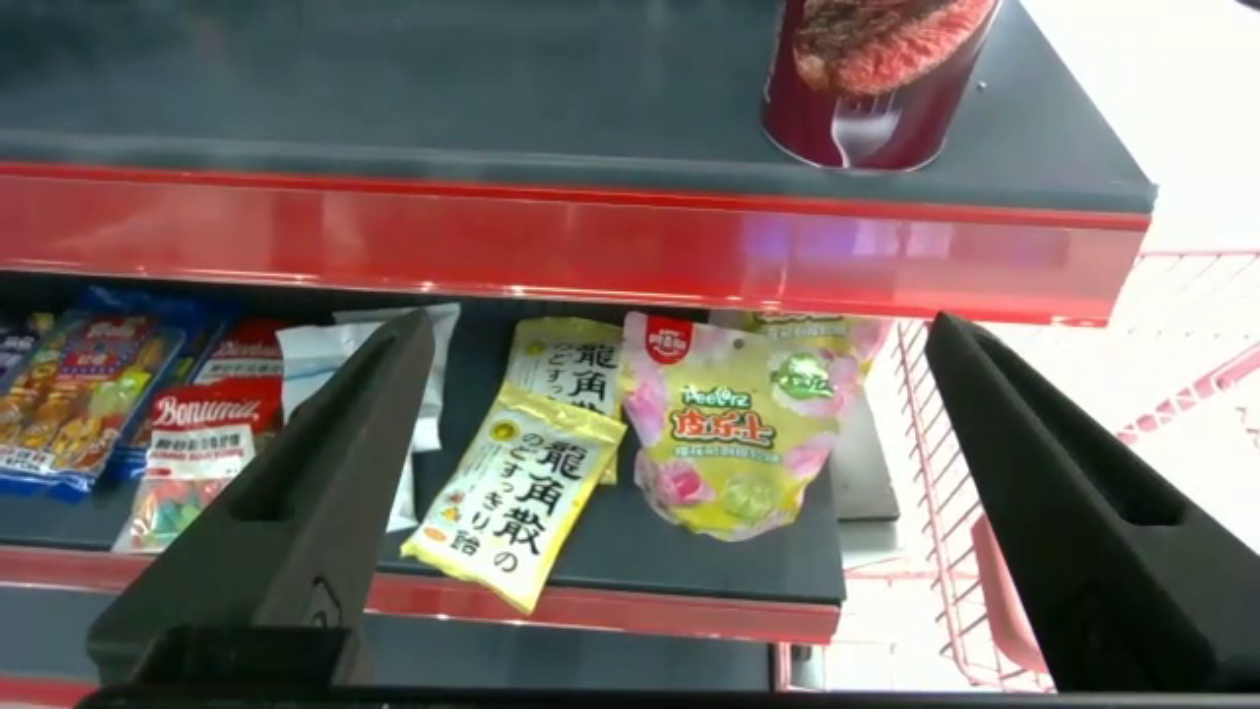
longest extent of the yellow bag at x=501, y=518 - 7.3 inches
the maroon can at x=873, y=65 vs the yellow bag at x=501, y=518 closest - the maroon can
